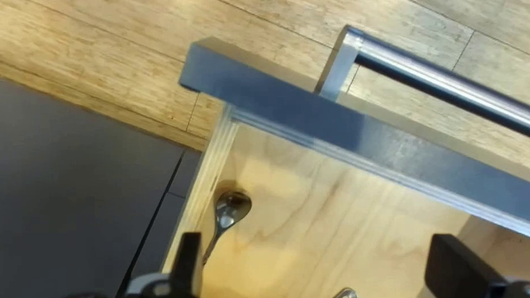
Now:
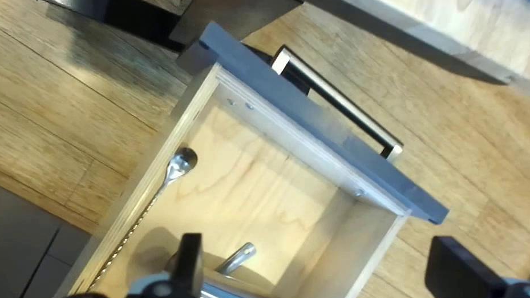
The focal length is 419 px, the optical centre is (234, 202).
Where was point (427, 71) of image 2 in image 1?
out of view
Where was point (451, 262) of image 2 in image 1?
on the gripper
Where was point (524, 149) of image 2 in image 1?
out of view
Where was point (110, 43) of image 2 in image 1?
out of view
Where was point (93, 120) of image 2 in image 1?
[197, 26]
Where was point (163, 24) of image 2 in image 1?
out of view
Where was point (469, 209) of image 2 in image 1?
out of view
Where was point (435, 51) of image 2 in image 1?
out of view
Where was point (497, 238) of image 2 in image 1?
out of view
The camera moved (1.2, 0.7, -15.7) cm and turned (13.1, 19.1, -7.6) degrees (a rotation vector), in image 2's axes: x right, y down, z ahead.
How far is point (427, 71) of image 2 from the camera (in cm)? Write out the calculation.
In image 1: out of view, so can't triangulate
Depth ≈ 121.3 cm
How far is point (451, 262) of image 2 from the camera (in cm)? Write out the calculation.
In image 1: it moves with the camera, so can't triangulate
Depth ≈ 14.2 cm
